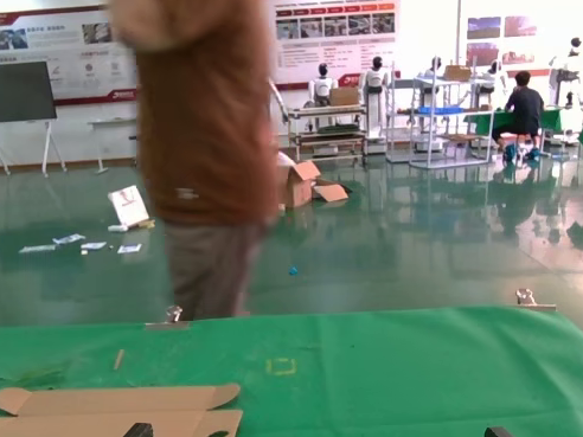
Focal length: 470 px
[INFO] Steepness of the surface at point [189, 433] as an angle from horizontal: 17°
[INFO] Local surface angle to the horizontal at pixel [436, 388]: 0°
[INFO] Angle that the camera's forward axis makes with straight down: 75°
